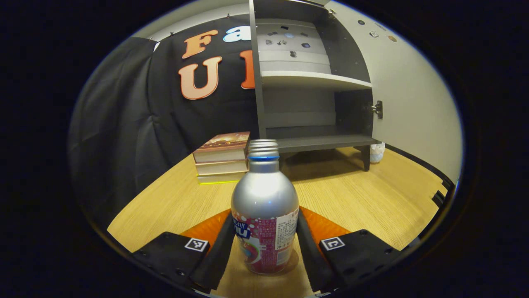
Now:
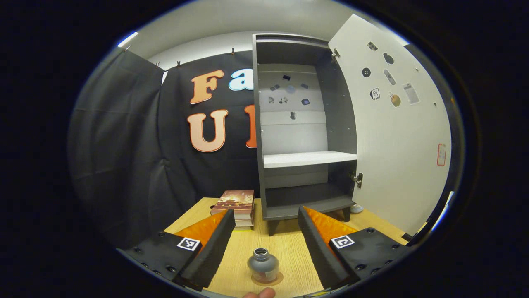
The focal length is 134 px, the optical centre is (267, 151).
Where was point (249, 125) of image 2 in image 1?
[245, 67]
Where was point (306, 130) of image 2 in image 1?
[308, 68]
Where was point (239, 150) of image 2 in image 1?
[233, 94]
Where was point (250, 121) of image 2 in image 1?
[246, 63]
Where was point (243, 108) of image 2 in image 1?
[238, 54]
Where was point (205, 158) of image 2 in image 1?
[196, 107]
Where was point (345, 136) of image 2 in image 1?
[352, 70]
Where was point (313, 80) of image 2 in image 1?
[313, 31]
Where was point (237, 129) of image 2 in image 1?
[232, 73]
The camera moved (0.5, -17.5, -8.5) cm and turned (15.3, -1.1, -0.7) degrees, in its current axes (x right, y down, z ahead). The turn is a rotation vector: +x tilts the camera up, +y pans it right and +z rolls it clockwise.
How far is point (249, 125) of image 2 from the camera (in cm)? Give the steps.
Match in image 1: (245, 67)
Lens distortion: too large to triangulate
Estimated depth: about 85.7 cm
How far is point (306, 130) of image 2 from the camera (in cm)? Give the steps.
Match in image 1: (308, 68)
Lens distortion: too large to triangulate
Estimated depth: about 68.3 cm
